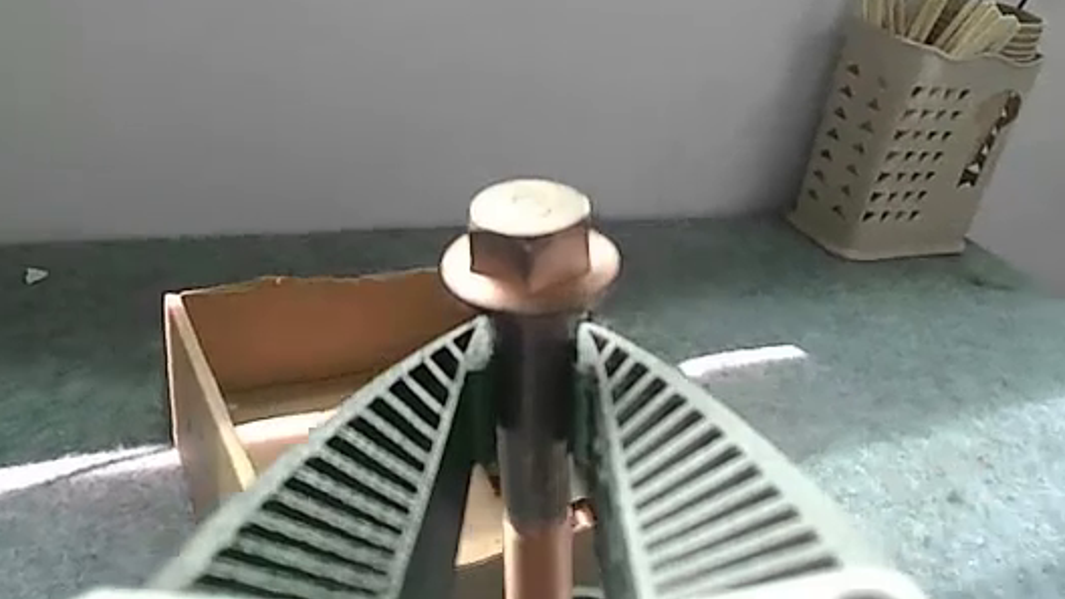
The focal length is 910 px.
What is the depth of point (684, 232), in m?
0.630
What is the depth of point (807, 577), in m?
0.079
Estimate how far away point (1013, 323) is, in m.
0.611
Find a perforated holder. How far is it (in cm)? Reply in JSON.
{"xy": [914, 130], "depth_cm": 63.1}
